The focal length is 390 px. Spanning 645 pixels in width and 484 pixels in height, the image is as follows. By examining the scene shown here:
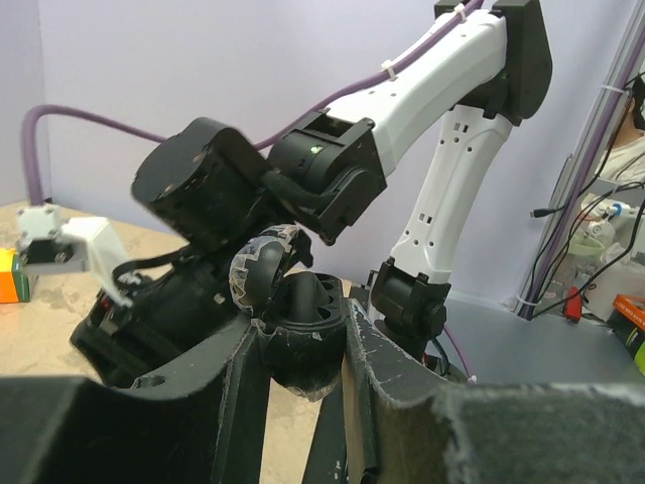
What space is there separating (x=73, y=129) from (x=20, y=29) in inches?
7.24

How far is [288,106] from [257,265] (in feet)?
2.168

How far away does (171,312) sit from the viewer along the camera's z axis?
25.0 cm

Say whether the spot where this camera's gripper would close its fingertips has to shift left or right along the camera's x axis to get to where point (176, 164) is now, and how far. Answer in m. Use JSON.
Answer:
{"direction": "left", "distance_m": 0.077}

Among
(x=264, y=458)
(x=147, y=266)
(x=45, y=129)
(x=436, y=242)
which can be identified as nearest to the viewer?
(x=147, y=266)

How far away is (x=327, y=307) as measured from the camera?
0.117m

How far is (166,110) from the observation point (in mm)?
760

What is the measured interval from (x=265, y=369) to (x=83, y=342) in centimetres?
17.7

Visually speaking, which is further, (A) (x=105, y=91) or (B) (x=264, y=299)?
(A) (x=105, y=91)

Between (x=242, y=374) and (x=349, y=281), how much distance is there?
2.264ft

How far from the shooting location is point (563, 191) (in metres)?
0.670

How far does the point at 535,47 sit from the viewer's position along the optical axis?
359mm

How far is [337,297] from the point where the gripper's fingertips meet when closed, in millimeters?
28

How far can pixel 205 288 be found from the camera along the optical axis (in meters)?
0.253

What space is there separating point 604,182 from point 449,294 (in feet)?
1.084

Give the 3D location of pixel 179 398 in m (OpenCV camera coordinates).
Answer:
(-0.022, 0.022, 0.056)

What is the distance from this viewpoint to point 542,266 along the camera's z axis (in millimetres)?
713

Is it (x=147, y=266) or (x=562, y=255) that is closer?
(x=147, y=266)

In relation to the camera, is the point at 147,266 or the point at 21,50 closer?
the point at 147,266

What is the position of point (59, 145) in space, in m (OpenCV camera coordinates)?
(-0.575, -0.213, 0.831)

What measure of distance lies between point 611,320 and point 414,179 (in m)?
0.481

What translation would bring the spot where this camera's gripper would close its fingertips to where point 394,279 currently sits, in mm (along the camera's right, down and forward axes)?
(86, 17, 318)

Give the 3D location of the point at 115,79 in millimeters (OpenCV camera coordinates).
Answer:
(-417, -324, 758)

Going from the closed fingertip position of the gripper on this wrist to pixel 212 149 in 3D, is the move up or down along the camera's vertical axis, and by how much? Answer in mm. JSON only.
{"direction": "up", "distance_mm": 77}

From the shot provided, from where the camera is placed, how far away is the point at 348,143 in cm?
27.0

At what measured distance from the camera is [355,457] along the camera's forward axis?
2.63 inches

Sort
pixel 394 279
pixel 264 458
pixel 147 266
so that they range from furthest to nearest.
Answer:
pixel 394 279 > pixel 264 458 > pixel 147 266
